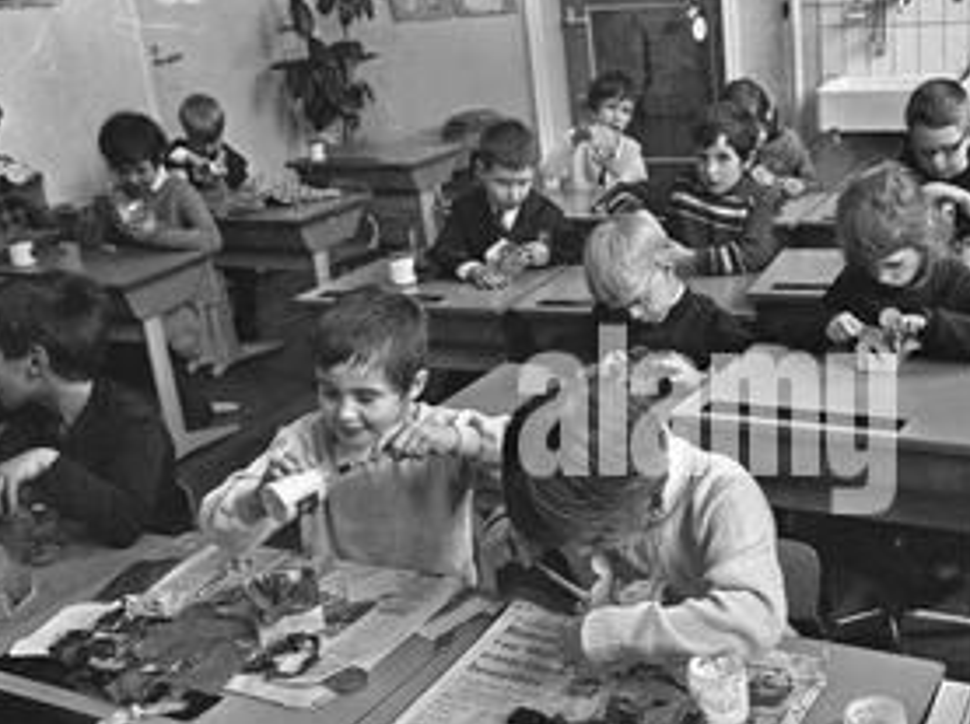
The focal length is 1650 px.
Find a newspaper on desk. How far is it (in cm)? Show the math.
Location: (565, 697)
Opposite edges: (397, 718), (810, 704)
Size in pixels = sqrt((810 - 397)^2 + (718 - 704)^2) = 413 px
Actual size ≈ 46.1 cm
Distance from the camera = focal length * actual size / size in pixels = 1650 * 46.1 / 413 = 184.2 cm
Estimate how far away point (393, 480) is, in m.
2.407
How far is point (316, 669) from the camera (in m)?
1.923
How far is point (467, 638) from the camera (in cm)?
198.3
